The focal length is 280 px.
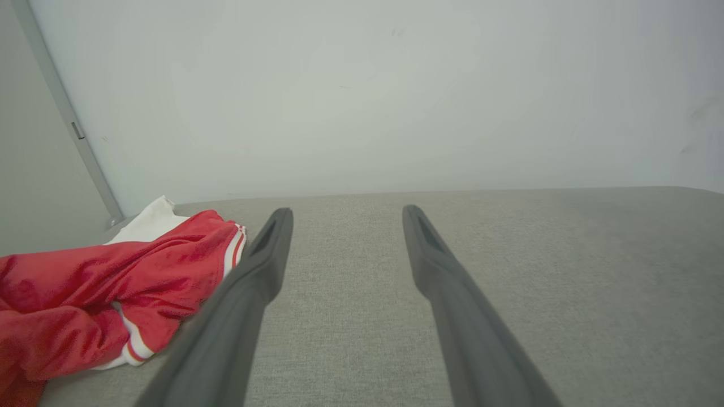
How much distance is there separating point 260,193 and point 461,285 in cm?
64.0

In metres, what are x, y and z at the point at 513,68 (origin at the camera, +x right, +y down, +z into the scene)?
(0.306, -0.256, 0.544)

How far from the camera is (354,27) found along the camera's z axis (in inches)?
19.93

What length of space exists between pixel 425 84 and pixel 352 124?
6.55 inches

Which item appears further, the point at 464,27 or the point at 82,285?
the point at 464,27

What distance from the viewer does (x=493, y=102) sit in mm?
572

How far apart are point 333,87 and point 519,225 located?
16.23 inches

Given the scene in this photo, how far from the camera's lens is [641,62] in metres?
0.545

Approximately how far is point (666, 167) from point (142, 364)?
1067mm

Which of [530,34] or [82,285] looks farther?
[530,34]

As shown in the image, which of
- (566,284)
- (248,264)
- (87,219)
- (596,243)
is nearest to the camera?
(248,264)

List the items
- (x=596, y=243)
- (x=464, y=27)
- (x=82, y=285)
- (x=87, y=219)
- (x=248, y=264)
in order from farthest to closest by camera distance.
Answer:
(x=87, y=219), (x=464, y=27), (x=596, y=243), (x=82, y=285), (x=248, y=264)

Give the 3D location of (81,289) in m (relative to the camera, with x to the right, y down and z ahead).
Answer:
(-0.227, 0.076, 0.215)

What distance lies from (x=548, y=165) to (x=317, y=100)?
1.803 feet

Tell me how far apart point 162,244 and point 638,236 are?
55.0cm

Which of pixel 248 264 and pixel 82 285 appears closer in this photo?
pixel 248 264

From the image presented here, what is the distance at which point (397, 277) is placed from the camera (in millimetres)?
283

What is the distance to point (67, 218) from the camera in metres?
0.530

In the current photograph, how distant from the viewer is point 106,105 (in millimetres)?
550

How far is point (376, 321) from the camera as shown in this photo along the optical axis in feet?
0.781

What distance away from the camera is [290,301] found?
26.1 cm

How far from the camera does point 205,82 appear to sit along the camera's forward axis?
539 mm

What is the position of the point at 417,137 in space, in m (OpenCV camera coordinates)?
(0.124, -0.128, 0.601)
